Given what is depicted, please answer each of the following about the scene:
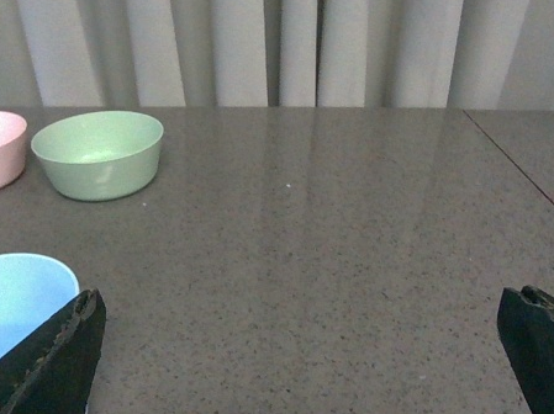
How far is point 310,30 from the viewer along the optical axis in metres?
0.600

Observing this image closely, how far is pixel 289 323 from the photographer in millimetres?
314

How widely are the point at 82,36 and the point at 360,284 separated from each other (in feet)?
1.554

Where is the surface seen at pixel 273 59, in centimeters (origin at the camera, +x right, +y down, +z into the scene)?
(-0.5, -19.5, 64.3)

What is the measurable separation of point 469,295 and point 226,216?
196 mm

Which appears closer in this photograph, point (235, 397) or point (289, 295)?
point (235, 397)

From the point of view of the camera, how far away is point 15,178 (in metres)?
0.457

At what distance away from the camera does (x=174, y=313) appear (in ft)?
1.043

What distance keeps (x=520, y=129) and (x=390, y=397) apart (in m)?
0.444

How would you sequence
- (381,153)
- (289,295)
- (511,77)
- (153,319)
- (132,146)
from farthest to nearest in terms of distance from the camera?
(511,77)
(381,153)
(132,146)
(289,295)
(153,319)

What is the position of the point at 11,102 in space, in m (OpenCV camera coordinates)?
(-0.373, -0.146, 0.662)

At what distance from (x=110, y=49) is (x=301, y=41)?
25.2 centimetres

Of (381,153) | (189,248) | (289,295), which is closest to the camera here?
(289,295)

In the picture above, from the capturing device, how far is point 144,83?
2.089 ft

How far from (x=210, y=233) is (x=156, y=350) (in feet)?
0.406

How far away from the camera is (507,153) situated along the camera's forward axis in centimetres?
53.9

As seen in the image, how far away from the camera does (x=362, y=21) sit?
59.6 centimetres

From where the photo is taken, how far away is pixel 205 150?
527 mm

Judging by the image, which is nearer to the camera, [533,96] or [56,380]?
[56,380]

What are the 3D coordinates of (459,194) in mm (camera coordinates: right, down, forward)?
(167, -12, 460)

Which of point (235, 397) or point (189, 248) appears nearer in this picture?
point (235, 397)

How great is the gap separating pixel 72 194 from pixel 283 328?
0.765 ft

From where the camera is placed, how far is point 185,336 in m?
0.302
